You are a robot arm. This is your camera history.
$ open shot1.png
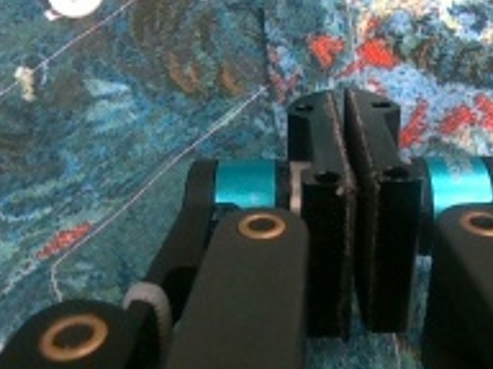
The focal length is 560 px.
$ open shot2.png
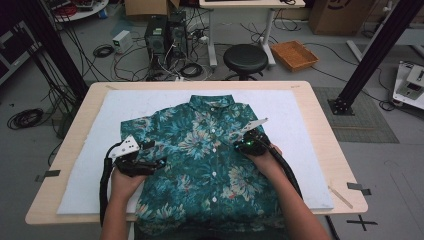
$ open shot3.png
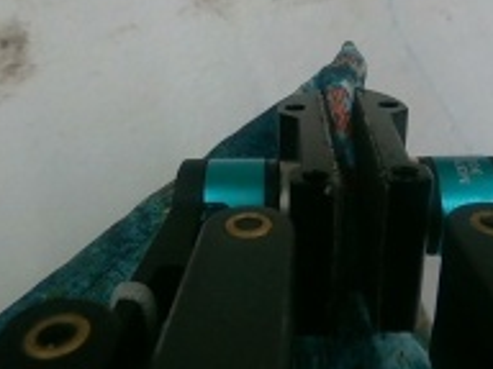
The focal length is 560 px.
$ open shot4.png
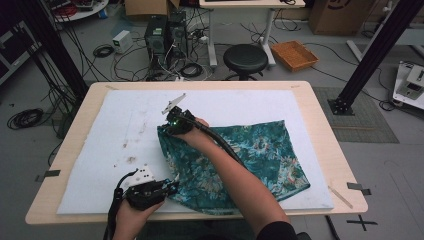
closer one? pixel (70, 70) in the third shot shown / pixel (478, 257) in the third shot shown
Looks like pixel (478, 257) in the third shot shown.
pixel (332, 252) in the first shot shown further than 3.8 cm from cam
Yes.
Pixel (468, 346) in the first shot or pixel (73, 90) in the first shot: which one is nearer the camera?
Pixel (468, 346) in the first shot is nearer the lens.
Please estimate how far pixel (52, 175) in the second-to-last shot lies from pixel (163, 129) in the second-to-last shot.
About 3.6 cm apart.
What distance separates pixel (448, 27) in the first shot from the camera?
I'd say 11.8 cm.
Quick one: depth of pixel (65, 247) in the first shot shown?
Roughly 11.1 cm from the viewpoint.
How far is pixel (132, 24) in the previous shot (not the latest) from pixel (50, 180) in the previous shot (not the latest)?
That's roughly 6.3 cm.
